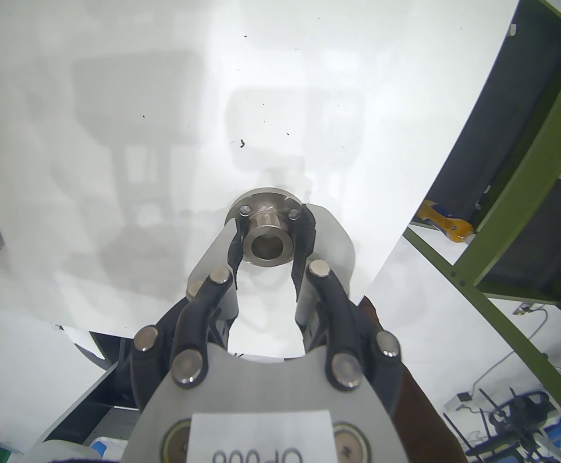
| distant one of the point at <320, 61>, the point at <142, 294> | The point at <142, 294>. |
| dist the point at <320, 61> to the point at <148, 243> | 15.1cm. |
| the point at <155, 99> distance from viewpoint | 10.2cm. |
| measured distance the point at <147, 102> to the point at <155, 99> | 0.5cm. |
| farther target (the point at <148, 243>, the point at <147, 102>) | The point at <148, 243>. |
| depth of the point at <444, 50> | 9.1cm. |
